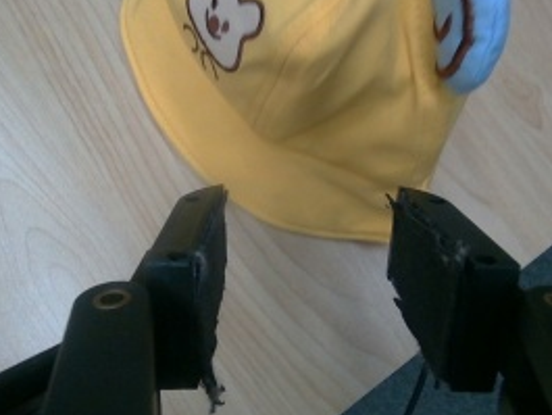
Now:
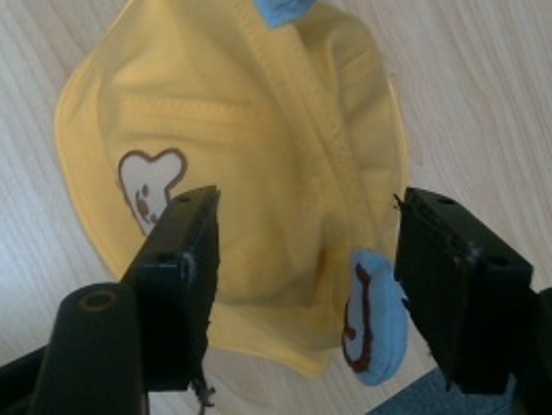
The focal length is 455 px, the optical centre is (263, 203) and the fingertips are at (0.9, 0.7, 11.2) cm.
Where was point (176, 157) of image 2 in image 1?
out of view
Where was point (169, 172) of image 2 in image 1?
out of view
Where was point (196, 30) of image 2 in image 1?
out of view
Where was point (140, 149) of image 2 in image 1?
out of view
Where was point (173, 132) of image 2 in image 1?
out of view
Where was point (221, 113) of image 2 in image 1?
out of view
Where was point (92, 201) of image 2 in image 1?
[160, 85]
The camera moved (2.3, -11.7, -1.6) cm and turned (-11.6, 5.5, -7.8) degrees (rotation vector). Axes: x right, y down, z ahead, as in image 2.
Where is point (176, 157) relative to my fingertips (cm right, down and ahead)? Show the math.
Same point in image 1: out of view, so can't triangulate
Depth by eye: about 17.4 cm
Right of the camera = (x - centre x) * depth / focal length = (176 - 263) * 17.4 / 455 = -3.3 cm
Down from the camera = (y - centre y) * depth / focal length = (157 - 203) * 17.4 / 455 = -1.8 cm
Offset = (right, down, depth) - fingertips = (-3.3, -1.8, 17.4) - (0.9, 0.7, 11.2) = (-4.2, -2.5, 6.2) cm
Between the fingers? no
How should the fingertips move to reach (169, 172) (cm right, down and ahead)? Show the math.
Same point in image 1: out of view, so can't triangulate
Depth by eye: about 17.3 cm
Right of the camera = (x - centre x) * depth / focal length = (169 - 263) * 17.3 / 455 = -3.6 cm
Down from the camera = (y - centre y) * depth / focal length = (172 - 203) * 17.3 / 455 = -1.2 cm
Offset = (right, down, depth) - fingertips = (-3.6, -1.2, 17.3) - (0.9, 0.7, 11.2) = (-4.5, -1.9, 6.1) cm
Between the fingers? no
